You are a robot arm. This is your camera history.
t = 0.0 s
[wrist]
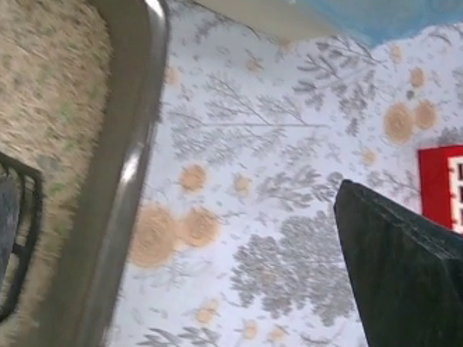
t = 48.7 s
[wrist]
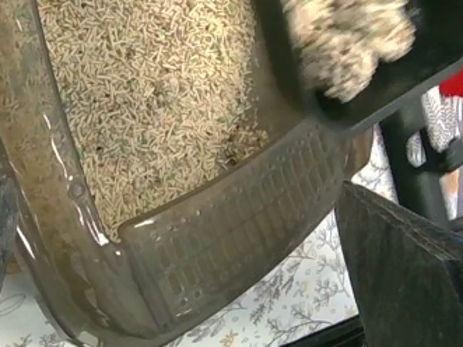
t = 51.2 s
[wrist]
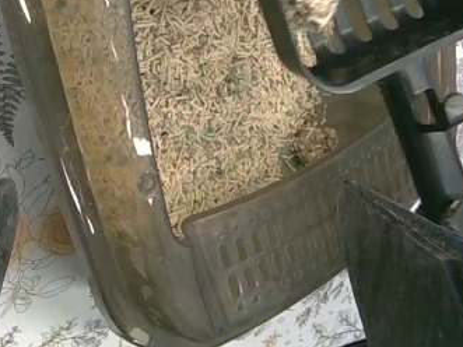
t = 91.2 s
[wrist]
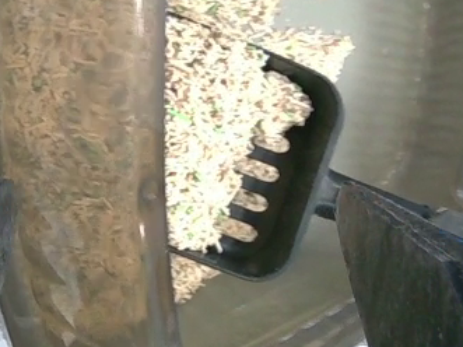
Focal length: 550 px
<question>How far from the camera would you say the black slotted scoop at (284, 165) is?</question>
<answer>10.6 in.</answer>
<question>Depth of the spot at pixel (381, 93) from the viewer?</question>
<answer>15.5 in.</answer>
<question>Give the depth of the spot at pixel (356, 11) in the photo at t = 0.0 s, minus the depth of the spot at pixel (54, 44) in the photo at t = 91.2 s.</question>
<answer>7.3 in.</answer>
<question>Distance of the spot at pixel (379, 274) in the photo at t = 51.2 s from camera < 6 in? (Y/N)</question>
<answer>Y.</answer>
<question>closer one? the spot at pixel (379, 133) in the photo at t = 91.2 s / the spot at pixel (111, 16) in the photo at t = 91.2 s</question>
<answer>The spot at pixel (111, 16) in the photo at t = 91.2 s.</answer>
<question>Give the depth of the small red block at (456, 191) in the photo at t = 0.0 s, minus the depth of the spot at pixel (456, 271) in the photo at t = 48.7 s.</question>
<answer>17.9 in.</answer>
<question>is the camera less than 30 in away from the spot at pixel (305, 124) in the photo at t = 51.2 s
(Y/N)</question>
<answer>Y.</answer>
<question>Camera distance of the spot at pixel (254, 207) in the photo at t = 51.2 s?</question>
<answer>10.6 in.</answer>
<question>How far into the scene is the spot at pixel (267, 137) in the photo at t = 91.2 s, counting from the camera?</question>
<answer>10.4 in.</answer>
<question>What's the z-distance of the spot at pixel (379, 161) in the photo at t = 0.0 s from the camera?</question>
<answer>21.1 in.</answer>
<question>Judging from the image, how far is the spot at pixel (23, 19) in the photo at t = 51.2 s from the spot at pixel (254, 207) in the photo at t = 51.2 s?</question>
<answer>5.5 in.</answer>
